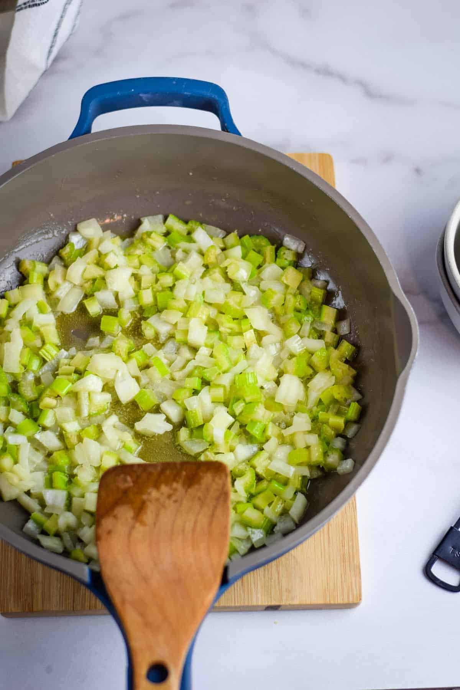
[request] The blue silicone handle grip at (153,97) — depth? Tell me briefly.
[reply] Depth: 66.8 centimeters.
